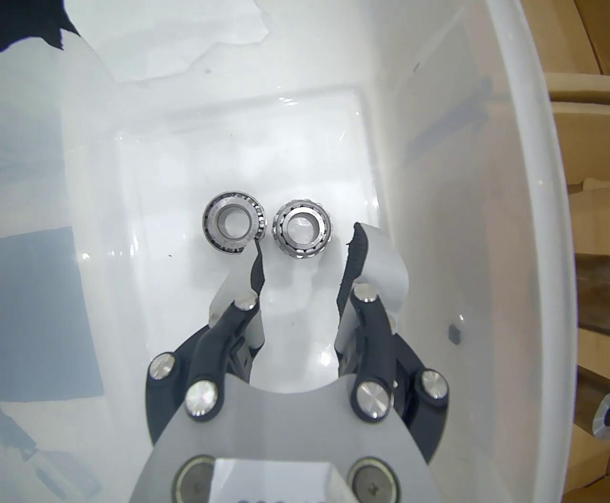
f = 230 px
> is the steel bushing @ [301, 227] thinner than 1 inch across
No
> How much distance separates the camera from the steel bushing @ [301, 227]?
About 14.6 centimetres
